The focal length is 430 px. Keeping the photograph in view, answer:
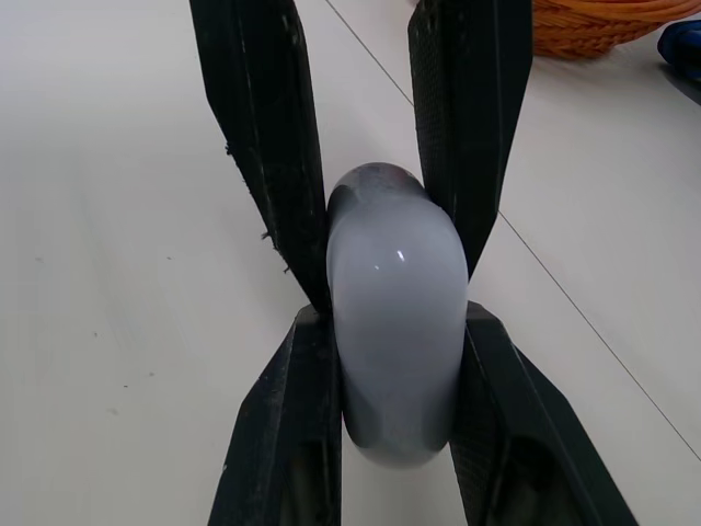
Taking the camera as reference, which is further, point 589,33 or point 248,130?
point 589,33

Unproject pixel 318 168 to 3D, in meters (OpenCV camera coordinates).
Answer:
(-0.006, -0.017, 0.074)

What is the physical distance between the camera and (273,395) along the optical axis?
6.2cm

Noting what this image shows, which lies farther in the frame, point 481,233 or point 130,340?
point 130,340

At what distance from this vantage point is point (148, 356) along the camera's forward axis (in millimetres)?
174

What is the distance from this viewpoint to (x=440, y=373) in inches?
2.63

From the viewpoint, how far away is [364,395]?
68 millimetres

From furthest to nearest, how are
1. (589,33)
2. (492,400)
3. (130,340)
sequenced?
(589,33)
(130,340)
(492,400)

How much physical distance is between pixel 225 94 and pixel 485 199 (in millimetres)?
45

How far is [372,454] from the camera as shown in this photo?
0.075 metres

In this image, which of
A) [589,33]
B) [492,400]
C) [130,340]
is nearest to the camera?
[492,400]

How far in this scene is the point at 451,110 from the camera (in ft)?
0.219

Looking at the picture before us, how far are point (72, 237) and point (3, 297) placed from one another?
38 mm

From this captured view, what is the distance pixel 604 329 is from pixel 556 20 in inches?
10.50

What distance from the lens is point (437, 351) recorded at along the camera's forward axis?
2.56 inches

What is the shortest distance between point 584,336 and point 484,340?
0.616ft

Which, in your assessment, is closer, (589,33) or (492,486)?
(492,486)

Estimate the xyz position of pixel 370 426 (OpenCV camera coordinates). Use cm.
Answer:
(0.3, 2.7, 7.1)

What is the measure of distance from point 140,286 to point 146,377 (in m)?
0.044

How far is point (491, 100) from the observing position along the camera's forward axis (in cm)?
6.5

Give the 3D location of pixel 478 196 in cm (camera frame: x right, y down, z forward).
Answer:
(2.1, -1.1, 7.2)

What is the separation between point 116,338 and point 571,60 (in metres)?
0.452

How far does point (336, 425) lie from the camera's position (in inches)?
2.39
